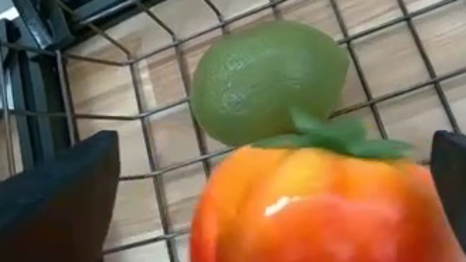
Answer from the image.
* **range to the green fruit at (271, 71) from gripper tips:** 5.3 cm
